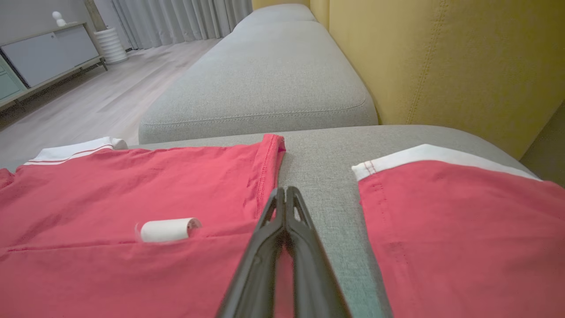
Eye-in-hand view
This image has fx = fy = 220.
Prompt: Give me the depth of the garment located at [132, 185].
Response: In this image, the depth of the garment located at [132, 185] is roughly 23.1 centimeters.

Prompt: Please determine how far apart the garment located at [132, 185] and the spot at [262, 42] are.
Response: Straight-line distance, the garment located at [132, 185] to the spot at [262, 42]: 75.5 centimeters.

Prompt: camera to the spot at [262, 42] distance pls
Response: Seen from the camera, the spot at [262, 42] lies at a depth of 79.0 centimeters.

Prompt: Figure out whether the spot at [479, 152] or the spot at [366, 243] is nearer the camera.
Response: Of the spot at [366, 243] and the spot at [479, 152], nearest the camera position is the spot at [366, 243].

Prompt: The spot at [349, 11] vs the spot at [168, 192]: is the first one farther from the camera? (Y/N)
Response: Y

